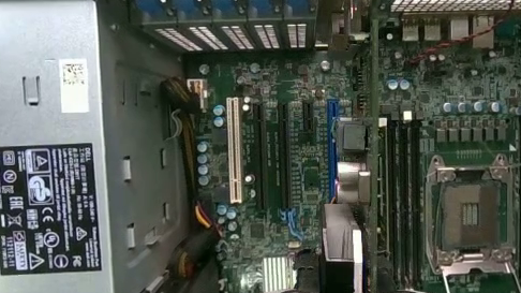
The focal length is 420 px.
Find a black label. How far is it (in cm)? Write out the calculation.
Position in the image: (43, 185)
Edges: (41, 146), (50, 272)
Apparent size = √((50 − 41)² + (272 − 146)²) = 126 px
Real size ≈ 6.3 cm
Depth = focal length × real size ÷ apparent size = 420 × 6.3 ÷ 126 = 21.0 cm
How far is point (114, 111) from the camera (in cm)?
22.0
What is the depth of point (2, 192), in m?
0.206
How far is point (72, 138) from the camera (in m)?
0.206
